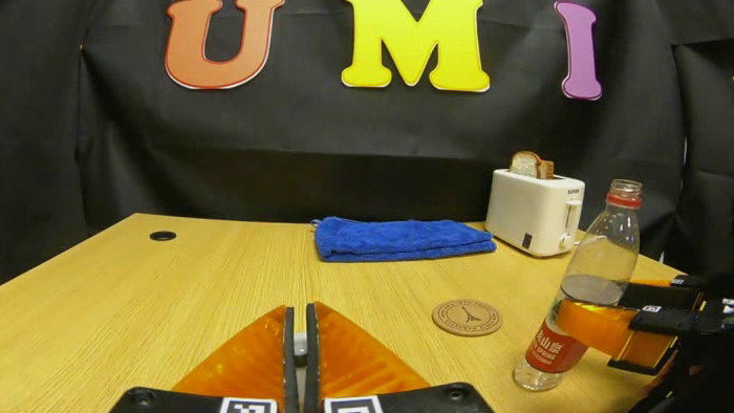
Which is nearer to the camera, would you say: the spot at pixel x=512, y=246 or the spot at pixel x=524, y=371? the spot at pixel x=524, y=371
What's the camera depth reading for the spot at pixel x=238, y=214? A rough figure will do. about 731 millimetres
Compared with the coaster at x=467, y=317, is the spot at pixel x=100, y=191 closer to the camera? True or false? false
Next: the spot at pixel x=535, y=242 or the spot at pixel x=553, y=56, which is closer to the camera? the spot at pixel x=535, y=242
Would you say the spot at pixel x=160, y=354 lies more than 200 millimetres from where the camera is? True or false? true
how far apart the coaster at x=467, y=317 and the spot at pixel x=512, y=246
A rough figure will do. about 329 millimetres
